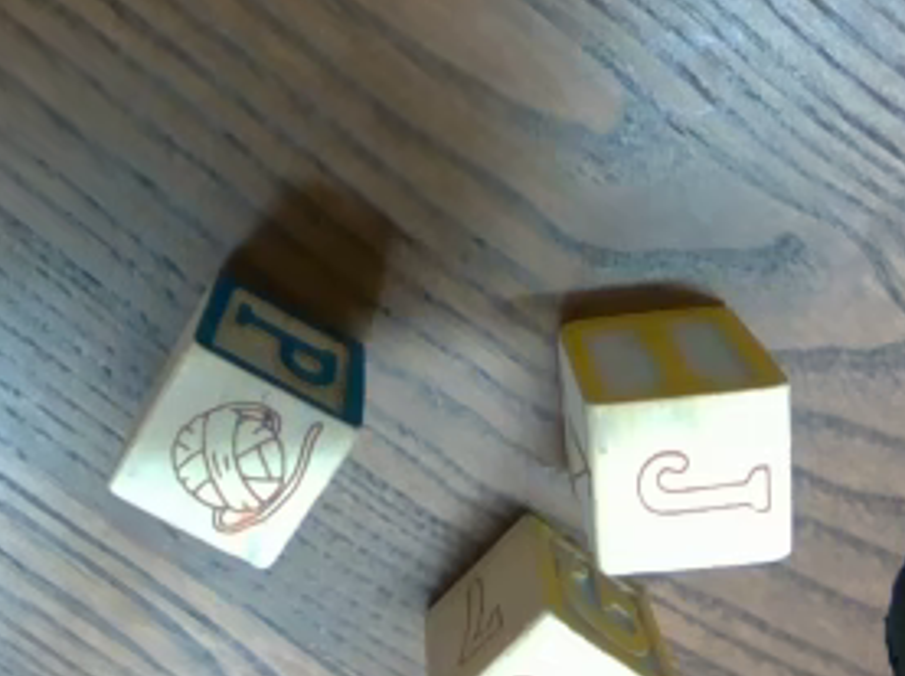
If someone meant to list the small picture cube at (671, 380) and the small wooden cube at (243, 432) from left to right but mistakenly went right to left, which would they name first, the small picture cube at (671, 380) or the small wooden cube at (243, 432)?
the small picture cube
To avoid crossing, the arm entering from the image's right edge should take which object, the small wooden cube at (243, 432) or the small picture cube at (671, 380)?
the small picture cube
